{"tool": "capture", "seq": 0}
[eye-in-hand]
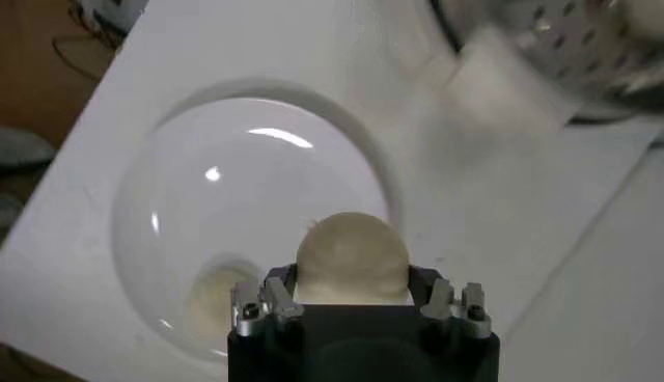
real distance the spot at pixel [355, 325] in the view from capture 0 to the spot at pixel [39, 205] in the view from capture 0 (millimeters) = 412
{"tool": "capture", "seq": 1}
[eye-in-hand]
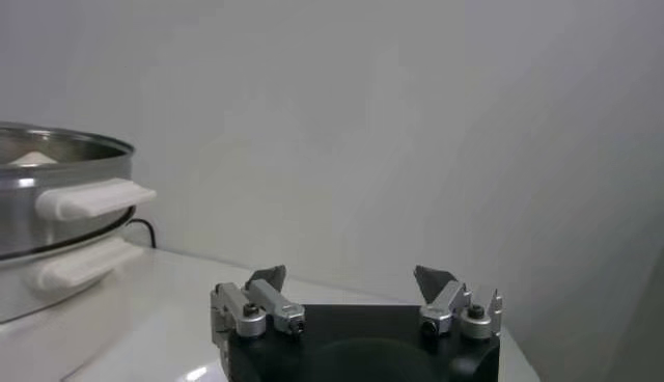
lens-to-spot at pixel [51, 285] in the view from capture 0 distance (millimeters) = 396
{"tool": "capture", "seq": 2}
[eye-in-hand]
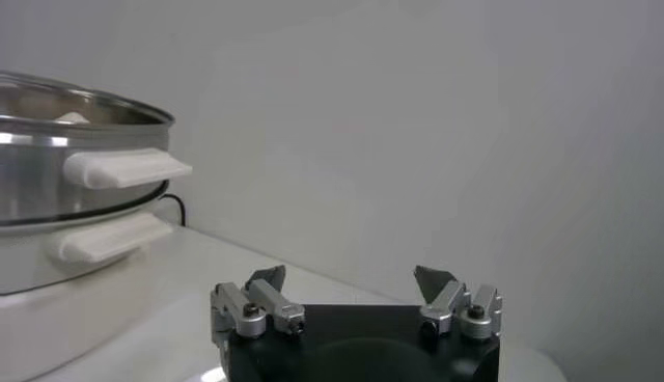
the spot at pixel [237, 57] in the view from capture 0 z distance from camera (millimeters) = 378
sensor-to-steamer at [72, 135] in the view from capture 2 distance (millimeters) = 241
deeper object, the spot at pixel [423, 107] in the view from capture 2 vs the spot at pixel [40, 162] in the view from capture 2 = spot at pixel [423, 107] in the view from capture 2
